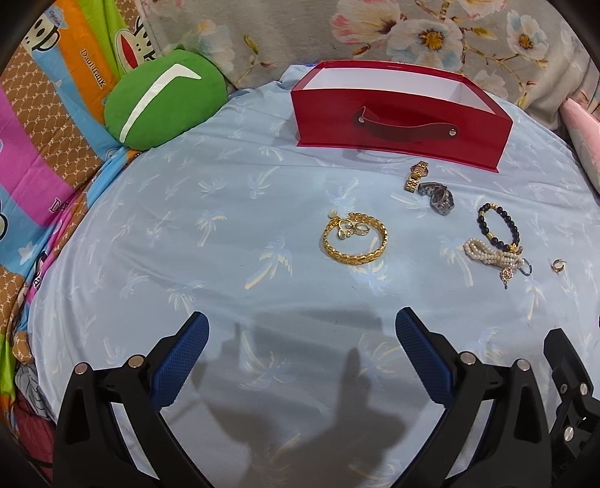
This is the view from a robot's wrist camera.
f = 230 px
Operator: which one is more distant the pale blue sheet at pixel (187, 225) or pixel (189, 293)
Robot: the pale blue sheet at pixel (187, 225)
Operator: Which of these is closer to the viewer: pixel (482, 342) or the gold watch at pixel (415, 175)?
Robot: pixel (482, 342)
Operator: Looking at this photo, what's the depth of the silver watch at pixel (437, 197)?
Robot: 21.5 cm
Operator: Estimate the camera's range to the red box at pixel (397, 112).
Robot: 24.1 cm
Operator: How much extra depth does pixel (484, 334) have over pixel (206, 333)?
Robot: 2.5 cm
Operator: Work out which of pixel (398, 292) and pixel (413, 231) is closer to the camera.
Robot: pixel (398, 292)
